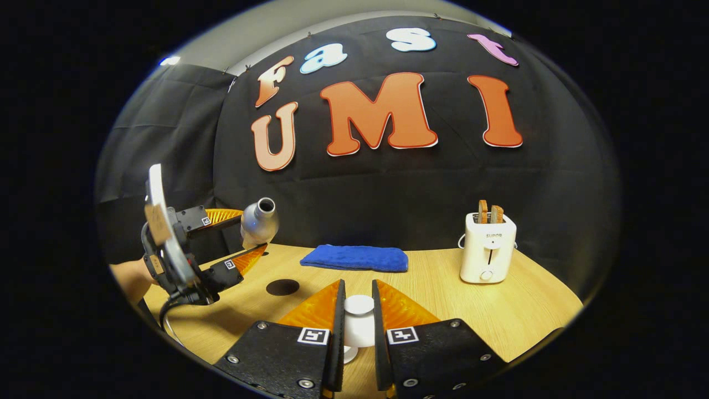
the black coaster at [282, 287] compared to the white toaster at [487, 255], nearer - The white toaster
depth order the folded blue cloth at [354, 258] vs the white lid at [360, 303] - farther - The folded blue cloth
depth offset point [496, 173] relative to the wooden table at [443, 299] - 9.8 centimetres
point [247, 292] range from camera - 33.7 centimetres
